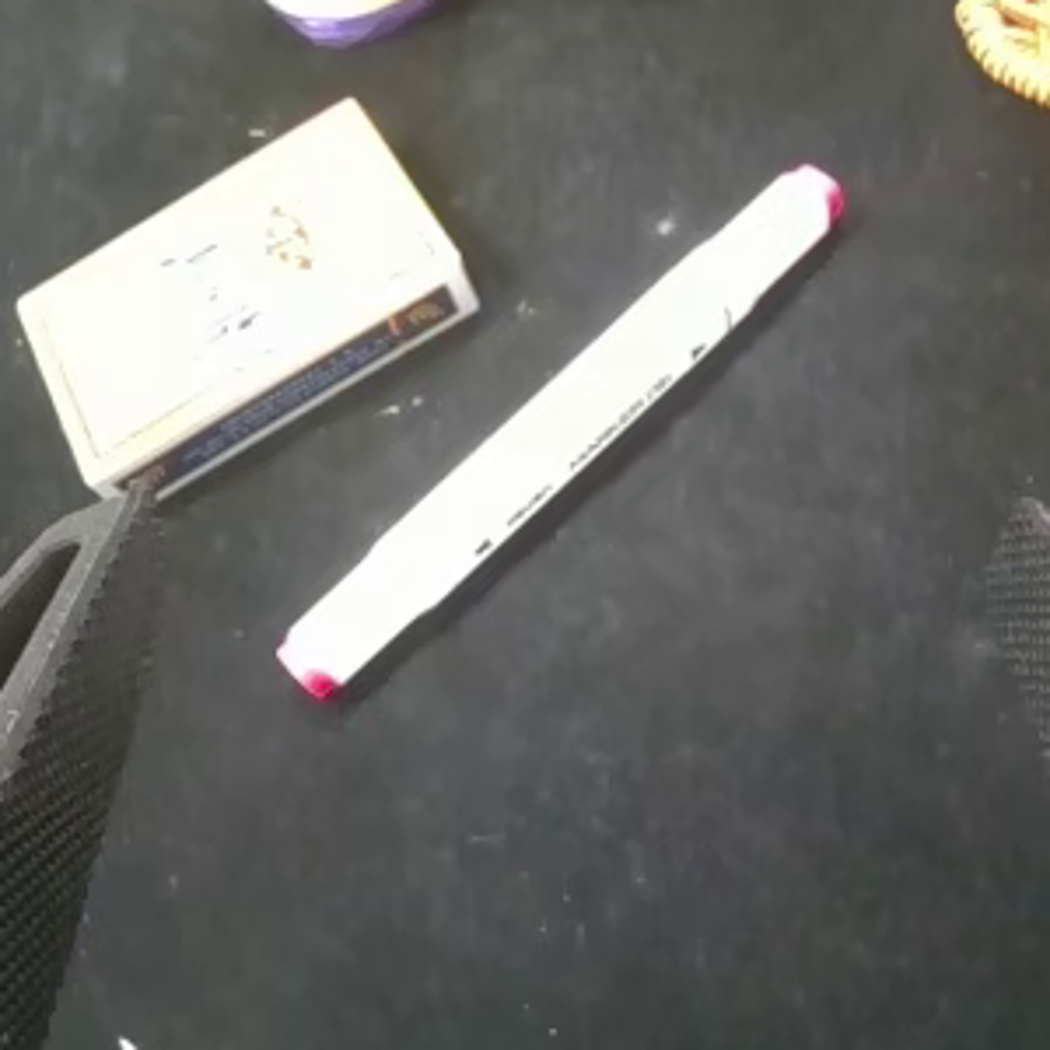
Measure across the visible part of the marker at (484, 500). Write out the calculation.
Actual span ≈ 15.0 cm
Edge pixels: (294, 677), (831, 179)
Span in the image = sqrt((831 - 294)^2 + (677 - 179)^2) = 732 px
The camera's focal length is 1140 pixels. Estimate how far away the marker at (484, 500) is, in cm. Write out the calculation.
Distance from the camera = focal length * actual span / span in the image = 1140 * 15.0 / 732 = 23.4 cm
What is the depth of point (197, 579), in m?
0.25
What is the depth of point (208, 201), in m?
0.27
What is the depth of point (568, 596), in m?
0.23
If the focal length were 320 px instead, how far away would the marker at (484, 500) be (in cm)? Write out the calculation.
Distance from the camera = focal length * actual span / span in the image = 320 * 15.0 / 732 = 6.6 cm
